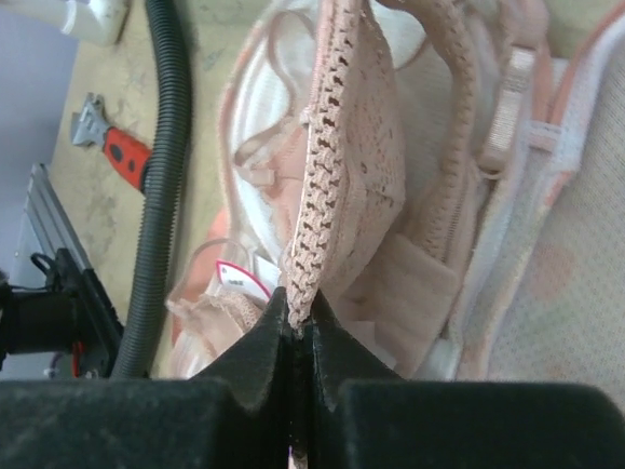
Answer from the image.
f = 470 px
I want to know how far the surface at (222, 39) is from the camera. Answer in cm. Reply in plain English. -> The surface at (222, 39) appears at a camera distance of 33.8 centimetres.
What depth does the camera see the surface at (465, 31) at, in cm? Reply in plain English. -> The surface at (465, 31) has a depth from the camera of 16.3 centimetres.
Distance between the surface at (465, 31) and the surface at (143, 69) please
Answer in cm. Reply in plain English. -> The actual distance between the surface at (465, 31) and the surface at (143, 69) is close to 35.0 centimetres.
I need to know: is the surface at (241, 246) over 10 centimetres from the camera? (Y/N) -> Y
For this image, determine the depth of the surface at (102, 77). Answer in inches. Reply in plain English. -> The camera is separated from the surface at (102, 77) by 20.0 inches.
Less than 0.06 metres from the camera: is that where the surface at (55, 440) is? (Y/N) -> Y
